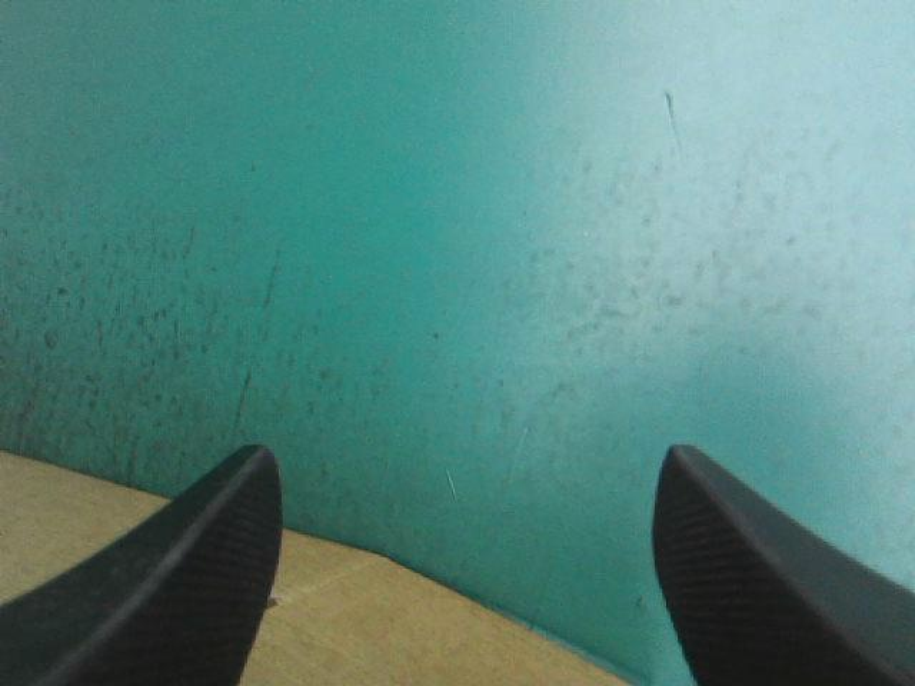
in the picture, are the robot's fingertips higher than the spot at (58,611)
Yes.

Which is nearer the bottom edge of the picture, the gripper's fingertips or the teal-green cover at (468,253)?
The gripper's fingertips.

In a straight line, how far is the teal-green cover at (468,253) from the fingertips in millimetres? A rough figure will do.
150 mm.

